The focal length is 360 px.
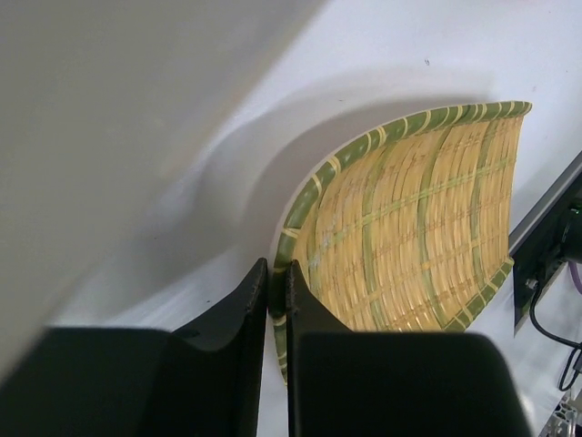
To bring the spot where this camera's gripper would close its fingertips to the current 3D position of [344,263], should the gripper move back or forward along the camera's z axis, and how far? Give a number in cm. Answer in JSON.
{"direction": "forward", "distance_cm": 4.5}

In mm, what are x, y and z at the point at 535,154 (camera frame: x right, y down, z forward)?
(218, -60, 315)

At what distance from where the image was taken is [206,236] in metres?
0.149

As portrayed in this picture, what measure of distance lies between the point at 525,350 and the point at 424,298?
318 millimetres

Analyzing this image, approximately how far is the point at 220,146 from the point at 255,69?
3.3 centimetres

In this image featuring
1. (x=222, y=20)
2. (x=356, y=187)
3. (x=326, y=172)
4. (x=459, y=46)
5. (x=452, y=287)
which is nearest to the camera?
(x=222, y=20)

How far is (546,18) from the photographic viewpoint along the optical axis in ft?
0.851

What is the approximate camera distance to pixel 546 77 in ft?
0.934

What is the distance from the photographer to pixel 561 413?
749 mm

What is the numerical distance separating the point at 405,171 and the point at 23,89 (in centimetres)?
17.9

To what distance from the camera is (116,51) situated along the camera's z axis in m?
0.112

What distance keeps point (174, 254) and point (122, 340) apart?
114 mm

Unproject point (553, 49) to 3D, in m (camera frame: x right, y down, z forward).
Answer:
(0.207, -0.135, 0.278)

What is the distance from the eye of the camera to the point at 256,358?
0.258 ft

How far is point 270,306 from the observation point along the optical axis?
4.81 inches

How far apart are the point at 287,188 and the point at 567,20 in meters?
0.283

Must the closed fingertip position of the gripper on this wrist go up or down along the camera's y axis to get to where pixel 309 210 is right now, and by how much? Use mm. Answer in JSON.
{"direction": "up", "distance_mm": 21}

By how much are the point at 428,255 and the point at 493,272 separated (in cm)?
9.1

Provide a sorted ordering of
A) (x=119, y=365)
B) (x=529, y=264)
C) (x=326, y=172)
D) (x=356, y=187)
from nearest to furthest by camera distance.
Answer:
(x=119, y=365)
(x=326, y=172)
(x=356, y=187)
(x=529, y=264)

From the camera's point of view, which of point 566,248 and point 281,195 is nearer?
point 281,195

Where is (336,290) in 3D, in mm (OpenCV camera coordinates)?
(24, 37, 194)

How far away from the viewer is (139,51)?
4.54 inches

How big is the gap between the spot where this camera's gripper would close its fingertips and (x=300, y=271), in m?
0.026

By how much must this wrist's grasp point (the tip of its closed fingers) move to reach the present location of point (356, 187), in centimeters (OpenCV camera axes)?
(4.0, -3.5, 3.7)

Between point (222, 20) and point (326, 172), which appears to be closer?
point (222, 20)

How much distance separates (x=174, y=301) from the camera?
14.9cm

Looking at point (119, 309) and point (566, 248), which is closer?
point (119, 309)
